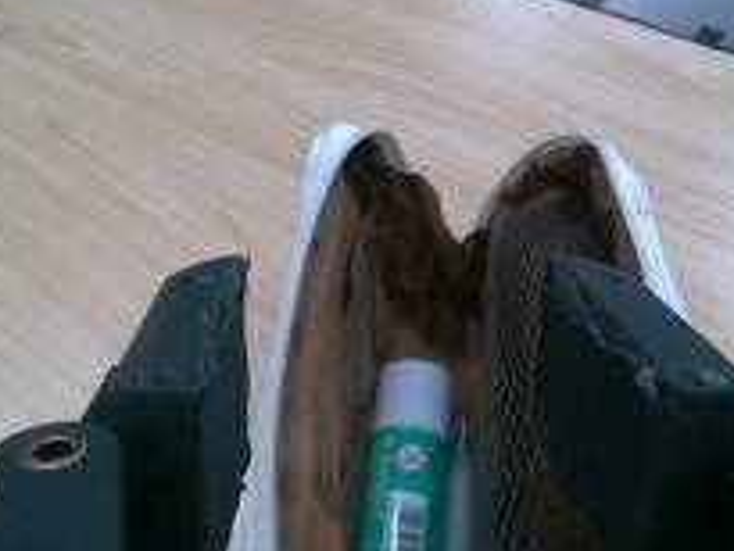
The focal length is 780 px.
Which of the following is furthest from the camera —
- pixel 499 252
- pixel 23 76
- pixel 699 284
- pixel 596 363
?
pixel 23 76

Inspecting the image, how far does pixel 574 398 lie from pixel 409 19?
0.387m

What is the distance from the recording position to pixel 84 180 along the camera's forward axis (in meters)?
0.354

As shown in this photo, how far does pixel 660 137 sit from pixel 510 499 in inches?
9.40

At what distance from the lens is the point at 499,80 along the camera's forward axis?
0.404 metres

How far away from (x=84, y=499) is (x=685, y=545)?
0.056m

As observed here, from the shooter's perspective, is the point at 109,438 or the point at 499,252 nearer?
the point at 109,438

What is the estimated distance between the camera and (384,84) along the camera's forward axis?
401mm

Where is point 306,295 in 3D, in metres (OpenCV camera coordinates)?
(-0.014, 0.005, 0.179)

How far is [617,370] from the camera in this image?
0.262 ft

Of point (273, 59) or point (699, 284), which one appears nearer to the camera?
point (699, 284)

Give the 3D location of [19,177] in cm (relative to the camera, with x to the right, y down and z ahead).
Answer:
(-16.2, -4.6, 35.5)

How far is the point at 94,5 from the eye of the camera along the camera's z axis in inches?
17.83

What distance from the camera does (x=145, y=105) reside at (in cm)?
39.0

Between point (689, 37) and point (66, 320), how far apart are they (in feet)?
5.076

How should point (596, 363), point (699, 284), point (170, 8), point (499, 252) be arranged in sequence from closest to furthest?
point (596, 363) → point (499, 252) → point (699, 284) → point (170, 8)

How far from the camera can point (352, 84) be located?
40.2 centimetres

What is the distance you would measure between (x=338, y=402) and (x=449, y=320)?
3.11 inches

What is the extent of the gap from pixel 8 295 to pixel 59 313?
0.083 ft

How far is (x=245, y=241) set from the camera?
32.9 cm

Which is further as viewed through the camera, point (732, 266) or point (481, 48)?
point (481, 48)

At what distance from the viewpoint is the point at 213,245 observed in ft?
1.075

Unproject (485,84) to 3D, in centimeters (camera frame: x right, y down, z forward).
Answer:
(6.0, -9.8, 40.1)
